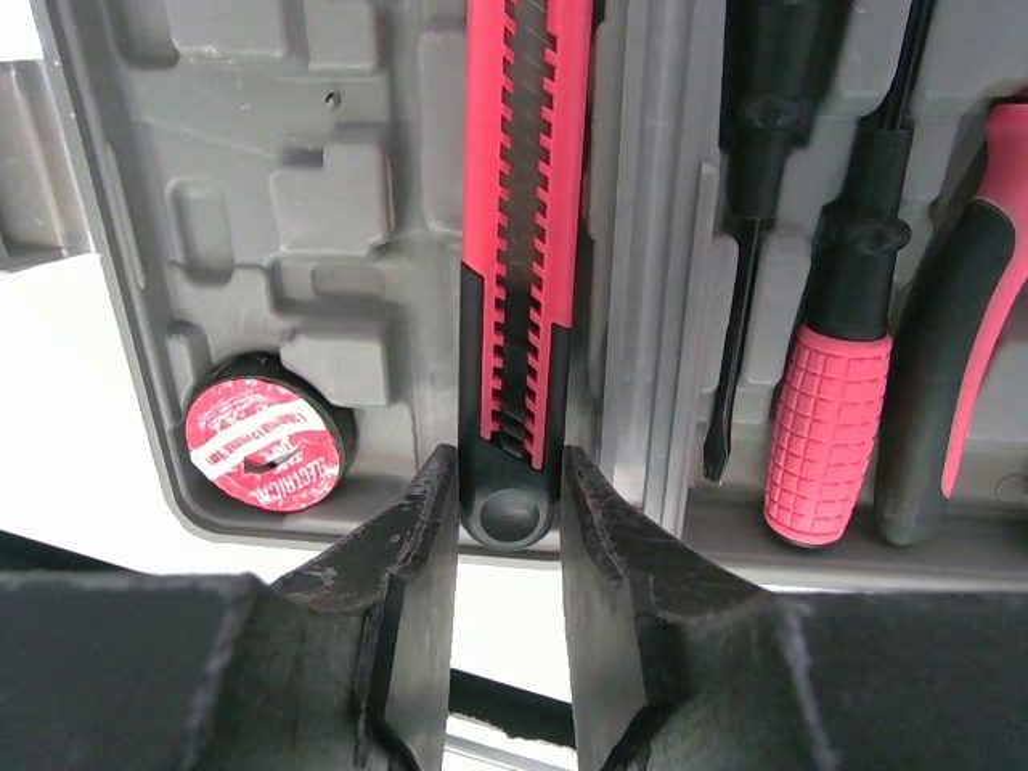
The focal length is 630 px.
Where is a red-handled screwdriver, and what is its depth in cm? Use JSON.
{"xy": [829, 402], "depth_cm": 13.8}
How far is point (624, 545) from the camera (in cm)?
8.8
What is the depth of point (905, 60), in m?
0.12
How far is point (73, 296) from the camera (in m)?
0.18
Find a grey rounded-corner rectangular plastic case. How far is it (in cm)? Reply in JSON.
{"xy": [265, 148], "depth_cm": 14.3}
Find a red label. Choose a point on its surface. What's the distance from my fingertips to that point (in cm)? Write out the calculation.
Where the fingertips would meet: pixel (510, 456), depth ≈ 14.9 cm
Red label: pixel (259, 440), depth ≈ 16.7 cm
Ahead = object depth − fingertip depth = 16.7 − 14.9 = 1.8 cm
Right of the fingertips ≈ -6.7 cm
Down from the fingertips ≈ -0.2 cm
Straight-line distance = √(ahead² + right² + down²) = √(1.8² + (-6.7)² + (-0.2)²) = 6.9 cm
